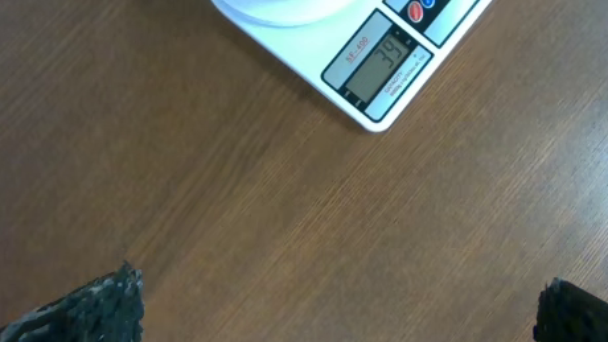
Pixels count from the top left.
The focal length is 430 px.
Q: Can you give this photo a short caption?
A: Digital scale on a wooden table
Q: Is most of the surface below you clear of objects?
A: Yes, most of it is clear.
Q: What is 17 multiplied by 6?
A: 102
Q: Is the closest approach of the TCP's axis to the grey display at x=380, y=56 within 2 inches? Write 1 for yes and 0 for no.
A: 1
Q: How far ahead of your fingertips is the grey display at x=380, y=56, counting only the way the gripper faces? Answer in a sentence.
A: The remaining forward travel before the fingers are even with the grey display at x=380, y=56 is 9.6 inches.
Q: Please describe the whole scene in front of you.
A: I'm looking down at a brown wood-grain surface that is mostly bare. A white digital scale with a small screen and coloured buttons sits at the top, partly out of frame. Dark shapes, probably the tips of my gripper, show at the two bottom corners.
